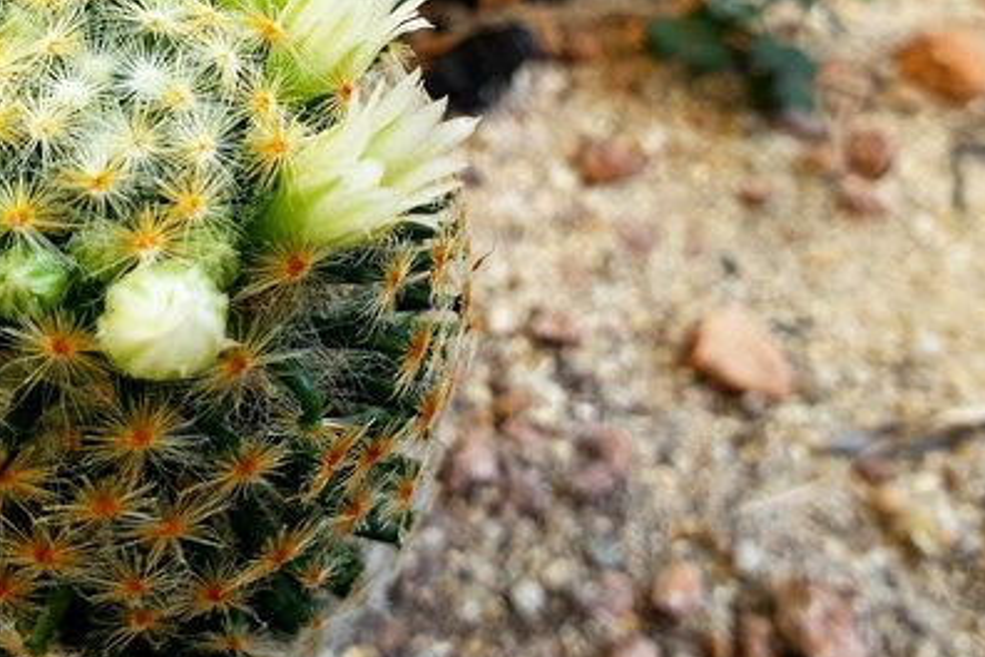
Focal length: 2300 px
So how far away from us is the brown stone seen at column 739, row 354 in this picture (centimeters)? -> Approximately 40.7cm.
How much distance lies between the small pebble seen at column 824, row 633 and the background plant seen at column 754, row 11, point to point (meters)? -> Roughly 0.142m in a straight line.
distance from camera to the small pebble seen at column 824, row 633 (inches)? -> Depth: 14.2in.
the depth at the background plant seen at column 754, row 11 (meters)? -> Close to 0.458m.
